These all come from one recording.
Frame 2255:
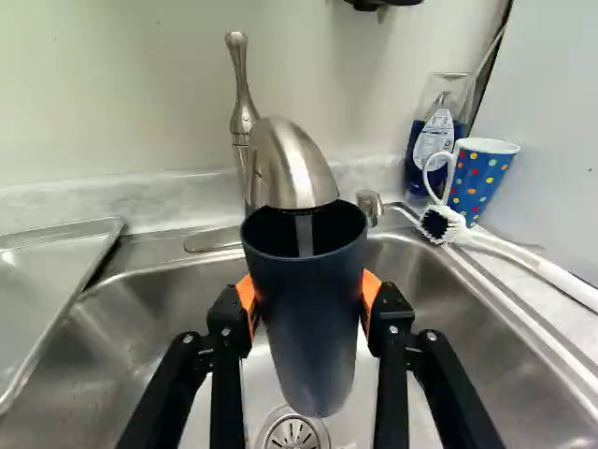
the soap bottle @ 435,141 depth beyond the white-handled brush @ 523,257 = 3.1 inches
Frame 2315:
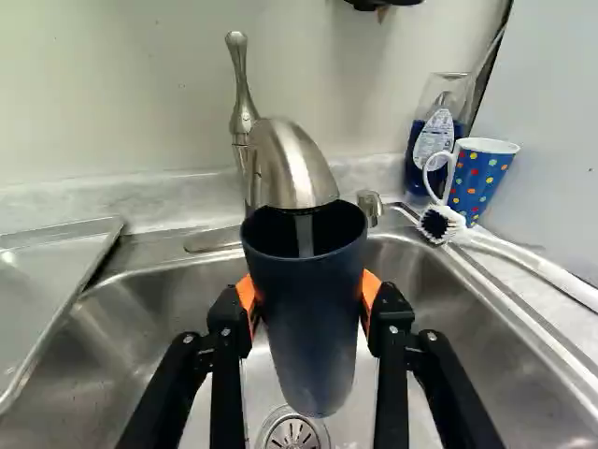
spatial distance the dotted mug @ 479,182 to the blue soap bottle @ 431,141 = 4.4 inches
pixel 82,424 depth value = 10.3 inches
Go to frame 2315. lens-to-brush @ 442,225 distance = 14.0 inches
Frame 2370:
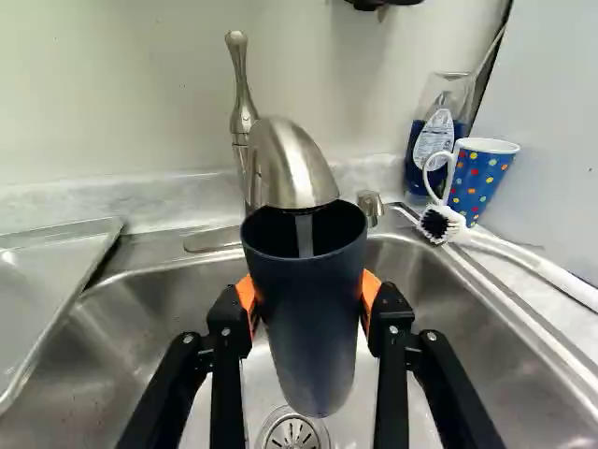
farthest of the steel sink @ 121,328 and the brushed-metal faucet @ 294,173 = The steel sink
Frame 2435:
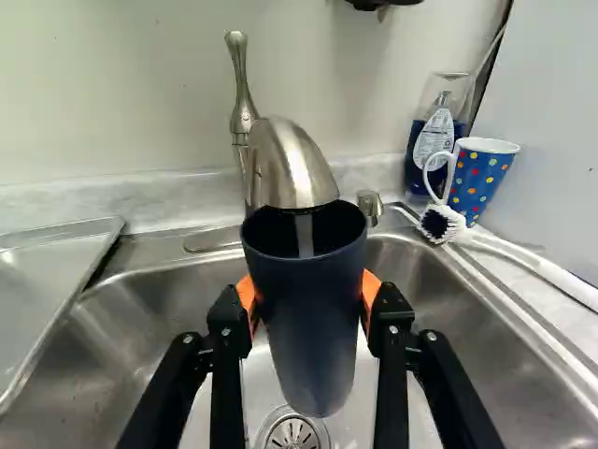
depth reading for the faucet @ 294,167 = 5.6 inches
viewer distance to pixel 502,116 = 14.5 inches
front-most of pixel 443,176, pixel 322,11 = Pixel 322,11
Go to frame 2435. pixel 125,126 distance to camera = 13.9 inches
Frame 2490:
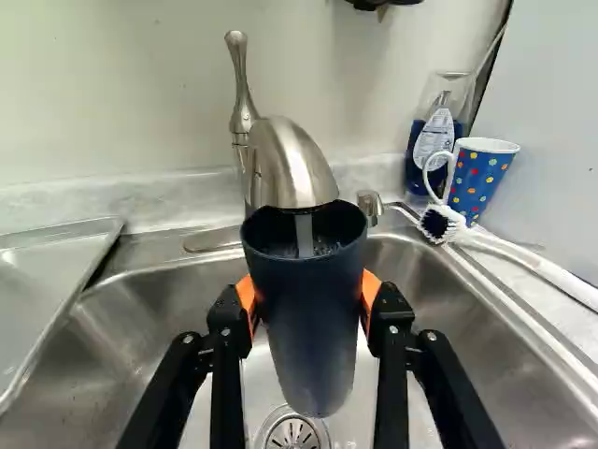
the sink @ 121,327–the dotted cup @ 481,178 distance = 23.5 inches
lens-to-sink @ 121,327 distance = 13.0 inches
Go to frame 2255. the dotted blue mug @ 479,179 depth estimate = 13.8 inches
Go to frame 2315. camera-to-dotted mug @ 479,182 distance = 13.9 inches
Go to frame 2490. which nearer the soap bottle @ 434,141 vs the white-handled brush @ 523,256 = The white-handled brush
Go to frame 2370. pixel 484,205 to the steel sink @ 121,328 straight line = 24.2 inches
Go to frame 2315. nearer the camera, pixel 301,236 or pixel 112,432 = Pixel 301,236
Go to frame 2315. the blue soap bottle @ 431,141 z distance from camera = 15.9 inches
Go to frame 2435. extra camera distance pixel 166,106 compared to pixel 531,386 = 4.4 inches
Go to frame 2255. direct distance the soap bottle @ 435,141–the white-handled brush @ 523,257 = 9.2 inches
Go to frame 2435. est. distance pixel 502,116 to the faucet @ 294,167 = 17.0 inches
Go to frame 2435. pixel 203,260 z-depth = 13.9 inches
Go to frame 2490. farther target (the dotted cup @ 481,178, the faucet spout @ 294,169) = The dotted cup
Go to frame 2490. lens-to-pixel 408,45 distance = 14.9 inches
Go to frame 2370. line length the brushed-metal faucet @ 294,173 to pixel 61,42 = 16.4 inches
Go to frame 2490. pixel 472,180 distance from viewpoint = 14.0 inches
